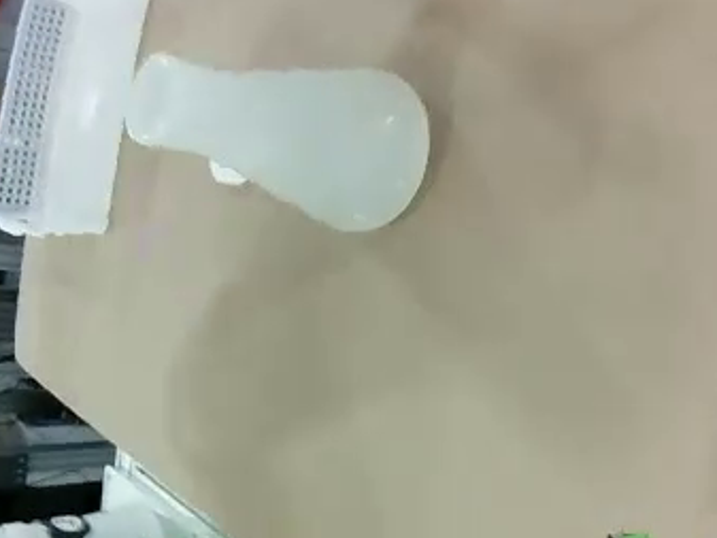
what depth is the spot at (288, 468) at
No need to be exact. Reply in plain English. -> The spot at (288, 468) sits about 53 centimetres away.
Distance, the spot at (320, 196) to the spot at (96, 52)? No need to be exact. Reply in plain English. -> Just about 41 centimetres.
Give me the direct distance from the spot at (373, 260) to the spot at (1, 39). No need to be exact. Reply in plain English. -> I'd say 369 centimetres.
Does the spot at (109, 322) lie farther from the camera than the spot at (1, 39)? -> No
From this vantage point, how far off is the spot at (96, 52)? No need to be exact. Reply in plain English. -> Around 72 centimetres.
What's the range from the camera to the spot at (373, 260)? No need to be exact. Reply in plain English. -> The camera is 49 centimetres from the spot at (373, 260).
